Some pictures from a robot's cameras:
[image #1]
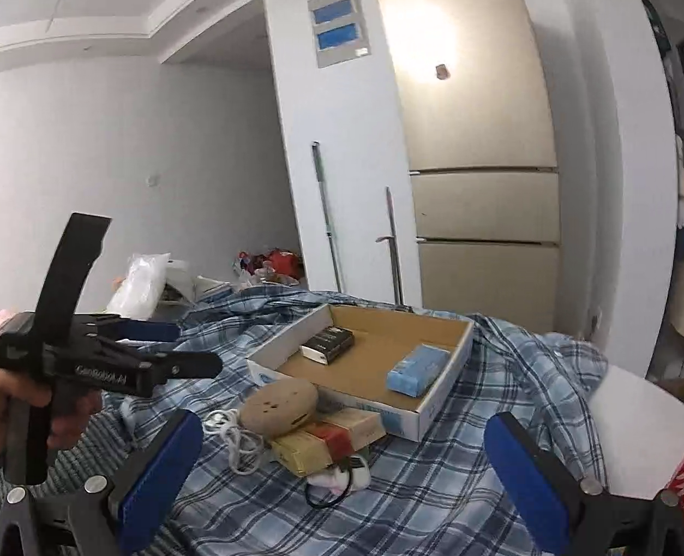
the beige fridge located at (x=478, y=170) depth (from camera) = 103.0 cm.
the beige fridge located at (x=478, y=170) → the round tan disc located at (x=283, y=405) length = 101.9 cm.
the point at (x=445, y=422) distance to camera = 31.1 cm.
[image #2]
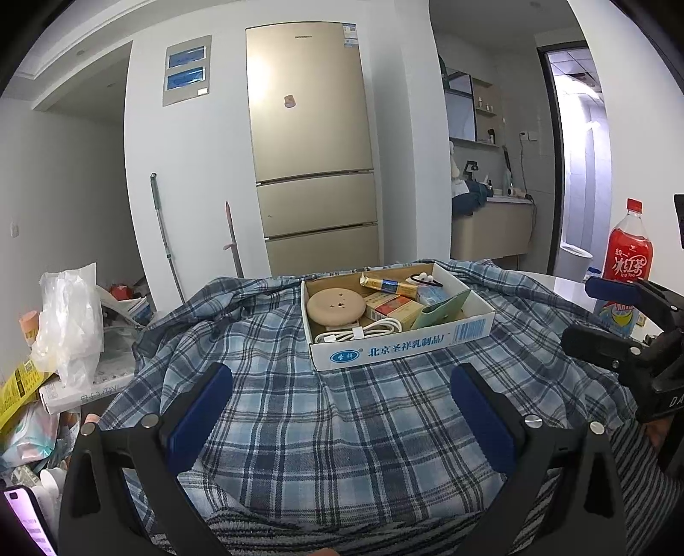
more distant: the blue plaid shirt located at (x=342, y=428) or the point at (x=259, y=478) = The blue plaid shirt located at (x=342, y=428).
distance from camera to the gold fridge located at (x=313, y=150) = 102.3 cm.
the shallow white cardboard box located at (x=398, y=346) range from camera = 29.3 cm.
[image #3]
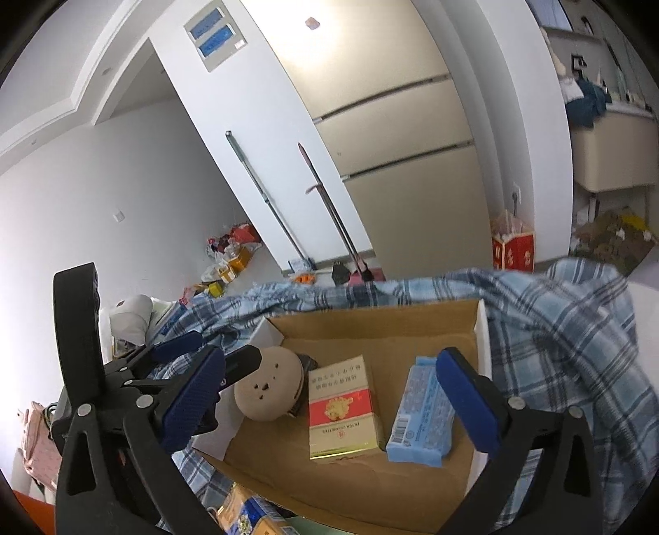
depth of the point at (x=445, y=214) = 90.7 cm.
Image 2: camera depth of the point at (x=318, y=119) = 97.3 cm.
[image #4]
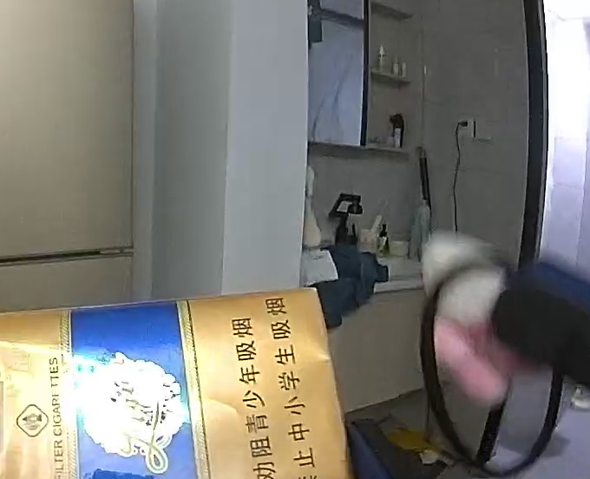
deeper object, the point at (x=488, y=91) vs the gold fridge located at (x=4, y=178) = The point at (x=488, y=91).
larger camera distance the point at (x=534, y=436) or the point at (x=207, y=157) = The point at (x=534, y=436).
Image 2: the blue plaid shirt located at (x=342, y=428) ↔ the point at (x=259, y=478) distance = 8.8 cm.
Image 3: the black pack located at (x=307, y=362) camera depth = 24.9 cm.
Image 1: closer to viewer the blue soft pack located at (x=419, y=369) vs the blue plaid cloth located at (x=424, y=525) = The blue plaid cloth.
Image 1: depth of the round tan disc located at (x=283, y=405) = 30.6 cm.
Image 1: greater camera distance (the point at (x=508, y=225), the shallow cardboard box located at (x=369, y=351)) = The point at (x=508, y=225).
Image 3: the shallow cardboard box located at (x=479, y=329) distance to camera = 17.4 cm.
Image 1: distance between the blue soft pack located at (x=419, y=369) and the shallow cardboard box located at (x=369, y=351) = 11.2 cm.
